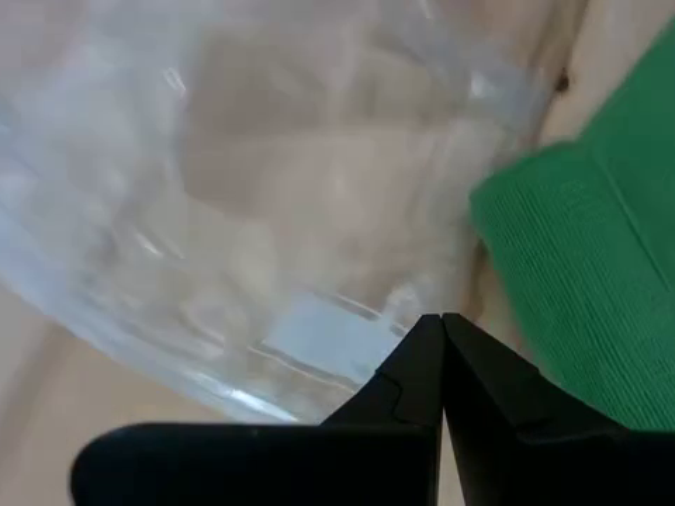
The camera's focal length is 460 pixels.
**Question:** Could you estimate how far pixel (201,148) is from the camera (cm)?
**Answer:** Maybe 17.7 centimeters.

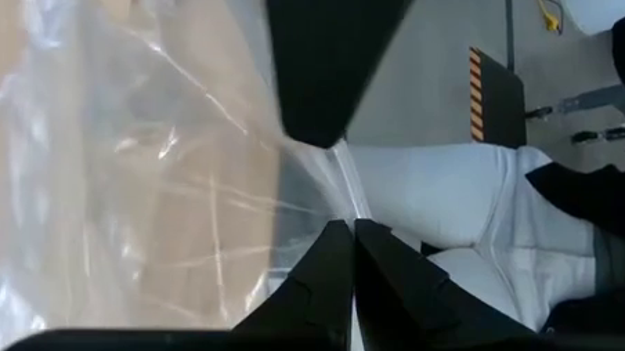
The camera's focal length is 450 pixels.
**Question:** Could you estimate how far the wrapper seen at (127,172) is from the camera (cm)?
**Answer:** Maybe 29.0 centimeters.

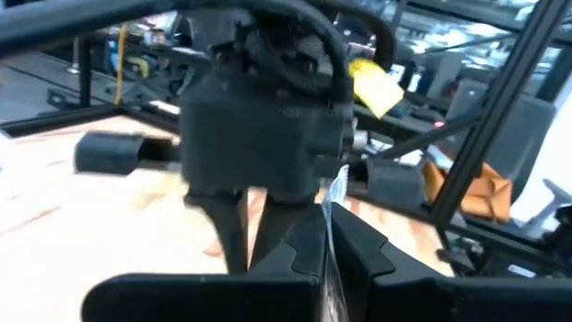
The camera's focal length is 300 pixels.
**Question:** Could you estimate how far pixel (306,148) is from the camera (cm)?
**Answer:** Maybe 10.2 centimeters.

